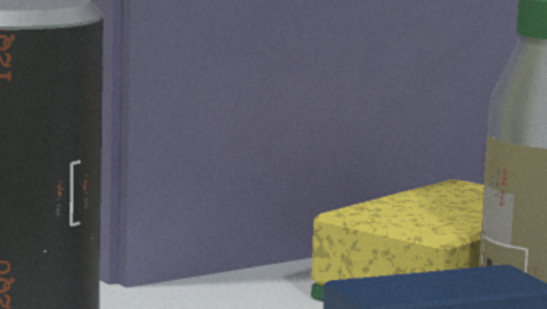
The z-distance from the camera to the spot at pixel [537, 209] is 61.1 centimetres.
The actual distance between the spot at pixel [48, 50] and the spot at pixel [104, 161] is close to 15.0 centimetres.
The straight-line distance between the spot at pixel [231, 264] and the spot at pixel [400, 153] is 9.3 centimetres.
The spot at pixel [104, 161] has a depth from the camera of 68.0 centimetres.
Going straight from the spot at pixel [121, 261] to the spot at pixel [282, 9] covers 11.7 centimetres.
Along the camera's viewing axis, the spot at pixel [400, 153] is 75.2 centimetres out.
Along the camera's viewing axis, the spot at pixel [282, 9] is 70.2 centimetres out.
